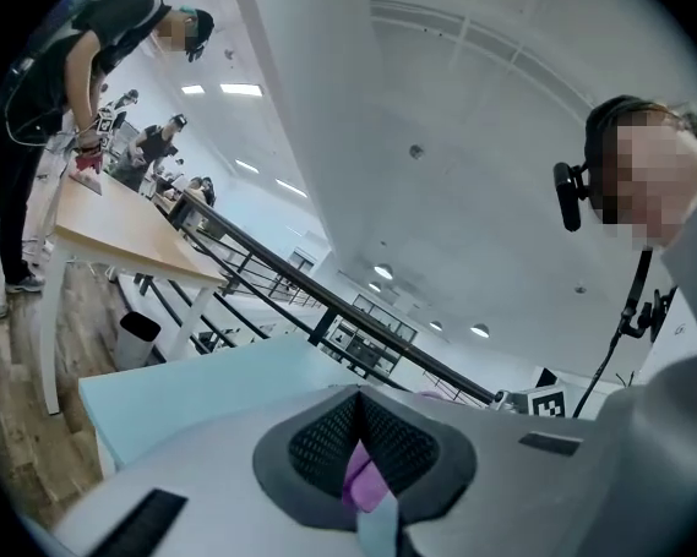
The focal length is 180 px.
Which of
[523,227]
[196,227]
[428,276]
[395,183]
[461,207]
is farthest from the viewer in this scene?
[428,276]

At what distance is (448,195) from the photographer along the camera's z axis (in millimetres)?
2590

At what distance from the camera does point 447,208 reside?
110.32 inches

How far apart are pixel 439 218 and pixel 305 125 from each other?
259.0 cm

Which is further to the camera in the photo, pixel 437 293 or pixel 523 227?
pixel 437 293

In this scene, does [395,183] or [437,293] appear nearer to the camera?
[395,183]

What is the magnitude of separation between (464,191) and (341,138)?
193.7 centimetres

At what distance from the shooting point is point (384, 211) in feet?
12.60

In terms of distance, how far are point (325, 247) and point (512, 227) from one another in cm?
463.9

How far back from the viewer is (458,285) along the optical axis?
410.8 cm

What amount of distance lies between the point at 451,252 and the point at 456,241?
34.8cm

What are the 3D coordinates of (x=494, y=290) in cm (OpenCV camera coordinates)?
(315.7, 23.8, 334.8)

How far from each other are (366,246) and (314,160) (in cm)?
339.0

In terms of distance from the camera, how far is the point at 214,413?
0.694 feet

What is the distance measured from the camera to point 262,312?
10.690ft

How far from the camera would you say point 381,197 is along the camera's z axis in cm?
355.1

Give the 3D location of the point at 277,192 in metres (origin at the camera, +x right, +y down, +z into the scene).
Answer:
(-2.236, -2.689, 5.416)

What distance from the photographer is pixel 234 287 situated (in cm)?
261.9

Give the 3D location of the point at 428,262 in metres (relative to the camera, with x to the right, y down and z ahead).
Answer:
(1.934, -0.403, 4.274)

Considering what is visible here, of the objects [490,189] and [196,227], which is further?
[490,189]

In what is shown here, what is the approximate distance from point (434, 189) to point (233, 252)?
3.15 meters

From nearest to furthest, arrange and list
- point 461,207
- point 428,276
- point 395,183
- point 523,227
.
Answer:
point 523,227
point 461,207
point 395,183
point 428,276

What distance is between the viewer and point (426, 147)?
2.20m
